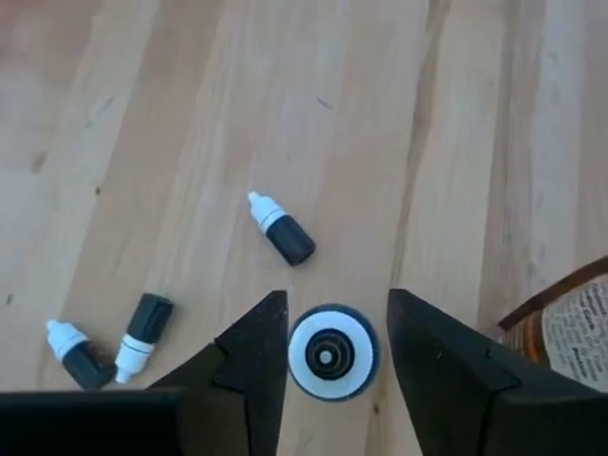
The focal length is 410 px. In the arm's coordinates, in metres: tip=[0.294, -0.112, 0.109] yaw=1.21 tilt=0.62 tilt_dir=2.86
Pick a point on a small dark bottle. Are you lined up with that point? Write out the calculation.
Small dark bottle: at (93, 369)
Spot straight below the gripper: (330, 325)
Error right in the picture ~ -0.127 m
Error up in the picture ~ -0.022 m
Picture right, in the arm's axes = (cos(yaw), sin(yaw)) = (cos(1.21), sin(1.21)) = (0.353, 0.936)
Picture up, in the arm's axes = (-sin(yaw), cos(yaw)) = (-0.936, 0.353)
Move = error right * picture right + error up * picture up = -0.127 * (0.353, 0.936) + (-0.022) * (-0.936, 0.353) = (-0.024, -0.127) m
Target = tip + move = (0.294, -0.112) + (-0.024, -0.127) = (0.270, -0.239) m
Length of the move = sqrt((-0.024)**2 + (-0.127)**2) = 0.129 m
Lined up (within 0.02 m)? 0.129 >= 0.02, so no
